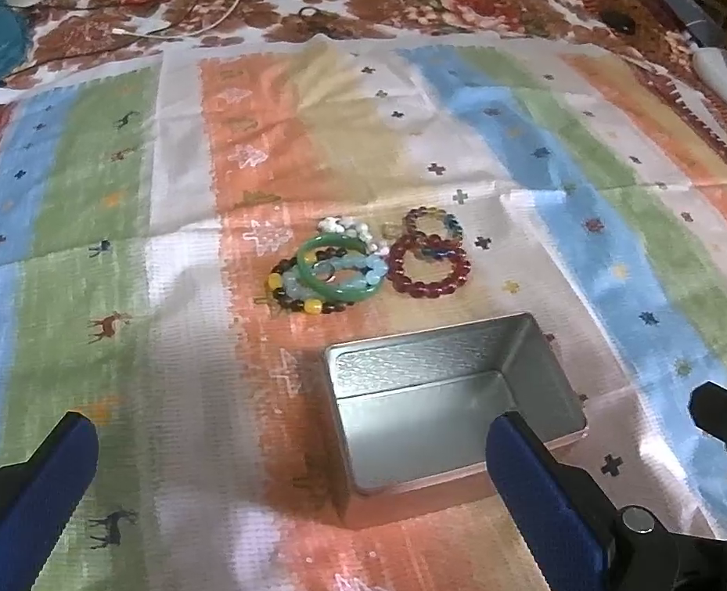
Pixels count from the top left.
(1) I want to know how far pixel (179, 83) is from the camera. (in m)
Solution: 0.58 metres
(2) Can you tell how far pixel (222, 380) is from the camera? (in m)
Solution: 0.31 metres
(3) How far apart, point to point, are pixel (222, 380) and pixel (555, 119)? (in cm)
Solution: 57 centimetres
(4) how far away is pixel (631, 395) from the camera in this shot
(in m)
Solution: 0.32 metres
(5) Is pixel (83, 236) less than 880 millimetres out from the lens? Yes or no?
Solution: yes
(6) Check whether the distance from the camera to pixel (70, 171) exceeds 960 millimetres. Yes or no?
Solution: no
